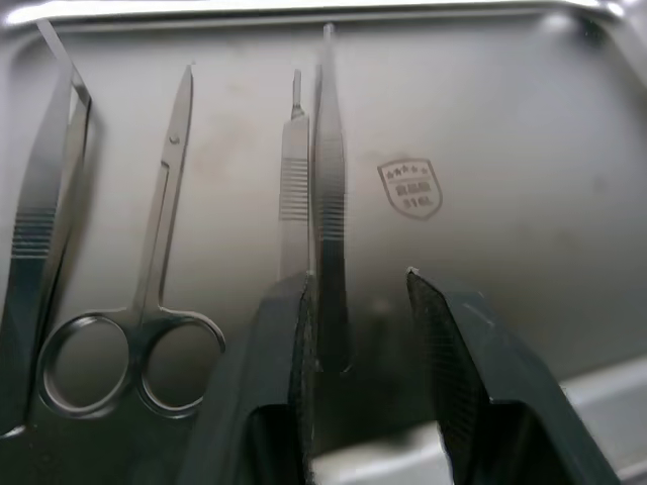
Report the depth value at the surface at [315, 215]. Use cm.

About 12.4 centimetres from the camera.

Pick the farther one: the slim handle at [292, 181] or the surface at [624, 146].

The surface at [624, 146] is the more distant one.

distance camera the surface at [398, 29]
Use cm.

17.0 centimetres or so.

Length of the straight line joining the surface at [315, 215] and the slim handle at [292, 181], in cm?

Looks like 1.5 centimetres.

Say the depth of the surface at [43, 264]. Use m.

I'd estimate 0.106 metres.

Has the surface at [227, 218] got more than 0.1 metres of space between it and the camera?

Yes.

